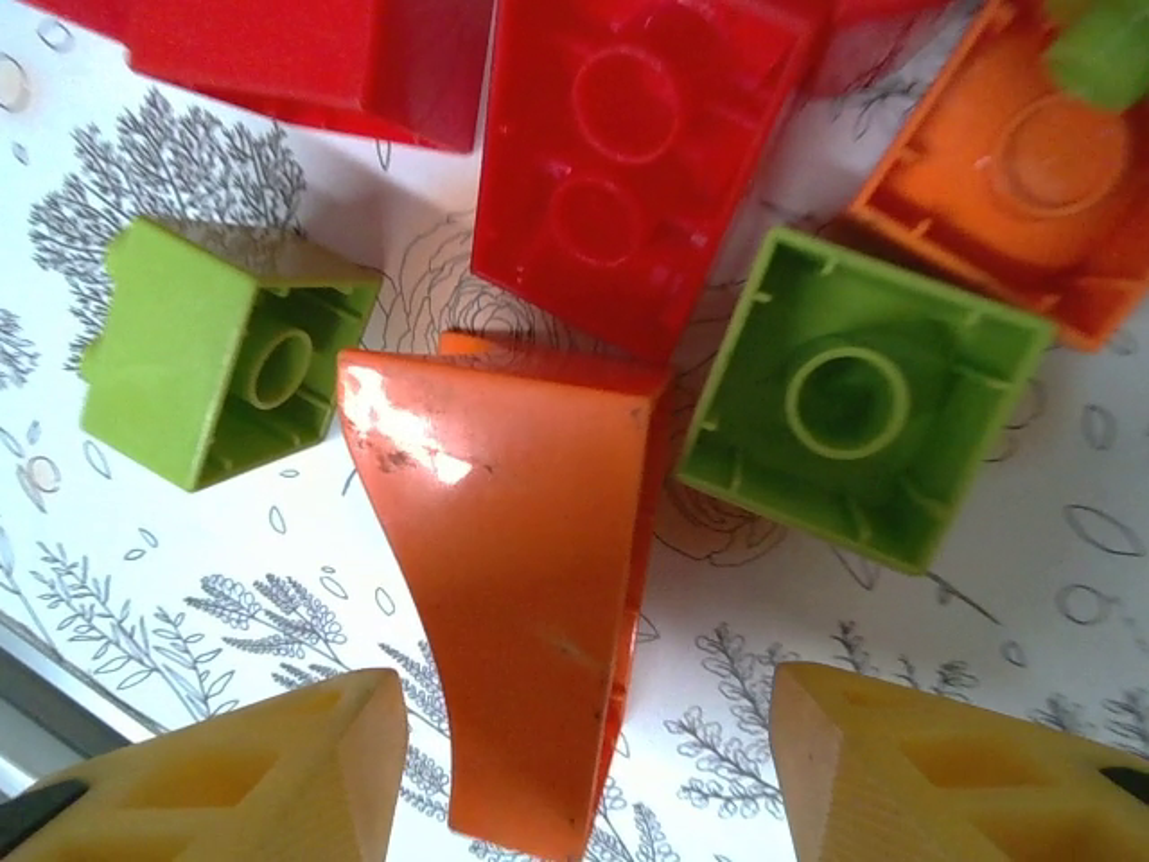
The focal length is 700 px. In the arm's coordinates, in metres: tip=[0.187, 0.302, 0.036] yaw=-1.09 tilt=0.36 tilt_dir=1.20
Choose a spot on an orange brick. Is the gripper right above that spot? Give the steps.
Orange brick: at (1024, 180)
Going straight down, the gripper lands at: (588, 697)
Offset right in the picture ≈ 0.050 m
Offset up in the picture ≈ 0.064 m
Picture right, in the arm's axes = (cos(yaw), sin(yaw)) = (cos(-1.09), sin(-1.09)) = (0.462, -0.887)
Picture up, in the arm's axes = (-sin(yaw), cos(yaw)) = (0.887, 0.462)
Move = offset right × picture right + offset up × picture up = 0.050 × (0.462, -0.887) + 0.064 × (0.887, 0.462) = (0.080, -0.015) m
Goal = tip + move = (0.187, 0.302) + (0.080, -0.015) = (0.267, 0.287) m
Distance to move = √(0.080² + (-0.015)²) = 0.081 m
Lined up (within 0.02 m)? 0.081 ≥ 0.02, so no
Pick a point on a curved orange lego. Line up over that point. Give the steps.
Curved orange lego: at (523, 575)
Going straight down, the gripper lands at: (588, 697)
Offset right in the picture ≈ -0.005 m
Offset up in the picture ≈ 0.020 m
Picture right, in the arm's axes = (cos(yaw), sin(yaw)) = (cos(-1.09), sin(-1.09)) = (0.462, -0.887)
Picture up, in the arm's axes = (-sin(yaw), cos(yaw)) = (0.887, 0.462)
Move = offset right × picture right + offset up × picture up = -0.005 × (0.462, -0.887) + 0.020 × (0.887, 0.462) = (0.015, 0.014) m
Goal = tip + move = (0.187, 0.302) + (0.015, 0.014) = (0.202, 0.316) m
Distance to move = √(0.015² + 0.014²) = 0.021 m
Already lined up (within 0.02 m)? 0.021 ≥ 0.02, so no
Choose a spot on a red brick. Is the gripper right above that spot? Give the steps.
Red brick: at (629, 162)
Going straight down, the gripper lands at: (588, 697)
Offset right in the picture ≈ 0.006 m
Offset up in the picture ≈ 0.068 m
Picture right, in the arm's axes = (cos(yaw), sin(yaw)) = (cos(-1.09), sin(-1.09)) = (0.462, -0.887)
Picture up, in the arm's axes = (-sin(yaw), cos(yaw)) = (0.887, 0.462)
Move = offset right × picture right + offset up × picture up = 0.006 × (0.462, -0.887) + 0.068 × (0.887, 0.462) = (0.063, 0.026) m
Goal = tip + move = (0.187, 0.302) + (0.063, 0.026) = (0.250, 0.328) m
Distance to move = √(0.063² + 0.026²) = 0.068 m
Lined up (within 0.02 m)? 0.068 ≥ 0.02, so no
